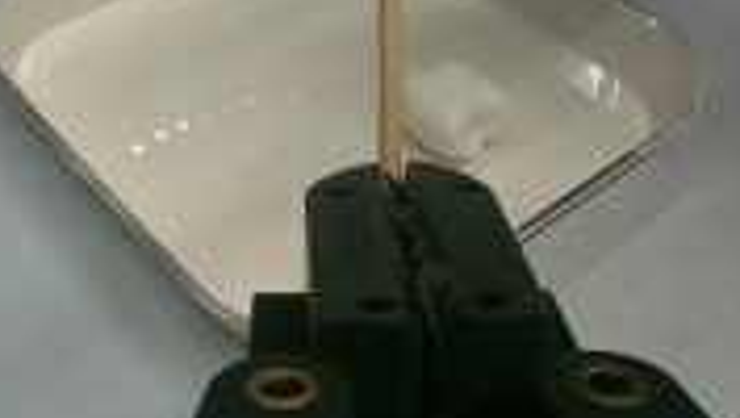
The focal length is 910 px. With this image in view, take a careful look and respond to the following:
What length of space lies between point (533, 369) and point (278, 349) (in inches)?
0.91

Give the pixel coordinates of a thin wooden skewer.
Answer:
(390, 68)

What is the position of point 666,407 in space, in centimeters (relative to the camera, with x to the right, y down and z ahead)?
(2.3, 1.5, 7.2)

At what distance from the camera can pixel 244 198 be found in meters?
0.219

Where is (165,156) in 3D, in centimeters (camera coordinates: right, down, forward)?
(-5.2, -1.3, 22.7)

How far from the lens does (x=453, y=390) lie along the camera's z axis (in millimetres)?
79

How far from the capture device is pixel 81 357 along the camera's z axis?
187 mm

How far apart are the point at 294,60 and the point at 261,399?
7.66 inches

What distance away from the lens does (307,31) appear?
26.6 centimetres

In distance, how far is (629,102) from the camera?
253 millimetres

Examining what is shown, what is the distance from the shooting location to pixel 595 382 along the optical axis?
76 mm

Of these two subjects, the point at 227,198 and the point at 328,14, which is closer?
the point at 227,198

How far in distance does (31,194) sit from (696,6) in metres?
0.208

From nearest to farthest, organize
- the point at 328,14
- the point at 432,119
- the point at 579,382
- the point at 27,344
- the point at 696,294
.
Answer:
the point at 579,382
the point at 27,344
the point at 696,294
the point at 432,119
the point at 328,14

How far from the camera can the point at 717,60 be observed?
0.274m

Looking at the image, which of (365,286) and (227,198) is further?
(227,198)

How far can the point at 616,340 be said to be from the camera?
203mm

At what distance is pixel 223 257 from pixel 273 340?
124mm
